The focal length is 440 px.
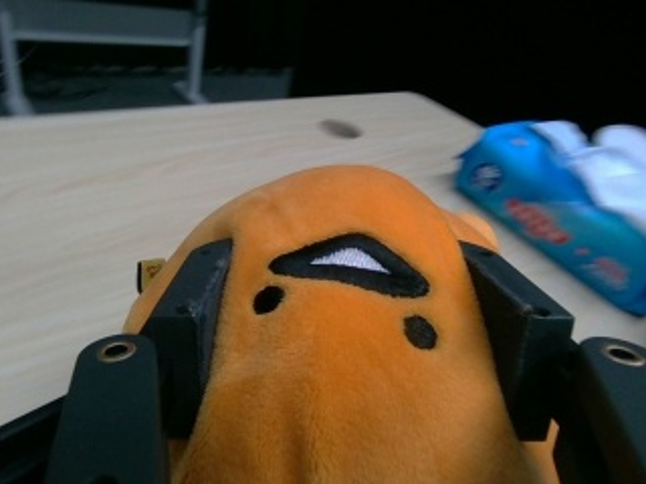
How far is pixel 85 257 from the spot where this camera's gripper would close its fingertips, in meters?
0.205

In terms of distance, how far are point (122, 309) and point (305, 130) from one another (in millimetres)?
312

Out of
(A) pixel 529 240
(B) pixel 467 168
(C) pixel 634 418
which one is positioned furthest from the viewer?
(B) pixel 467 168

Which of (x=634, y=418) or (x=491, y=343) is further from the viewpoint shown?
(x=491, y=343)

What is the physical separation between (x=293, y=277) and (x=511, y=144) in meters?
0.387

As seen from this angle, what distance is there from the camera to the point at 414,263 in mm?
91

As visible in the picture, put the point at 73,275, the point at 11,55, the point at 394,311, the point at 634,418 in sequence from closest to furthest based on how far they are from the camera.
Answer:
the point at 634,418
the point at 394,311
the point at 73,275
the point at 11,55

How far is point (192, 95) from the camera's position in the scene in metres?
2.075

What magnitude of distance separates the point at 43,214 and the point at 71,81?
80.87 inches

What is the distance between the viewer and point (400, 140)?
531mm

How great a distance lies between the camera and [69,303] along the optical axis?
0.228 meters

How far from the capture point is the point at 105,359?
64mm

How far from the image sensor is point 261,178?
38.0 cm

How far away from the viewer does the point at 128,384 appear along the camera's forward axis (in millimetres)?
59

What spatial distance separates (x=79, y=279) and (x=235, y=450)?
21.2 centimetres

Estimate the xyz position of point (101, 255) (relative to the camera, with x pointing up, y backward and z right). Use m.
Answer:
(-0.008, -0.261, -0.136)

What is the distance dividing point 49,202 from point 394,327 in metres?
0.287

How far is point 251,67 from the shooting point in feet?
8.512

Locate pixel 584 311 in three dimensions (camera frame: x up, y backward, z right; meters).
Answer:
(-0.054, -0.348, 0.202)

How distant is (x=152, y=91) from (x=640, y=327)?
7.159 ft

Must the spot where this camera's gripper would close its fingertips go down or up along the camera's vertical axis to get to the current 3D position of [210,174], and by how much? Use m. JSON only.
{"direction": "up", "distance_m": 0.064}

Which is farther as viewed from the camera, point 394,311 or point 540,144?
point 540,144

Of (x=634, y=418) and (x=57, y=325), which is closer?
(x=634, y=418)

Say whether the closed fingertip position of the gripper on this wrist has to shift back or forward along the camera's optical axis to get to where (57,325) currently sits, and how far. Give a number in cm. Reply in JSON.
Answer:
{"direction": "forward", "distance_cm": 10.2}

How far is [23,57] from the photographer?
1829 millimetres

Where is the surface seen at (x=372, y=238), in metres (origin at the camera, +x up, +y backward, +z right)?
(0.001, -0.094, 0.010)

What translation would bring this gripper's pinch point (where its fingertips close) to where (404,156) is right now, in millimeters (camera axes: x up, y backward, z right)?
(104, -384, 87)
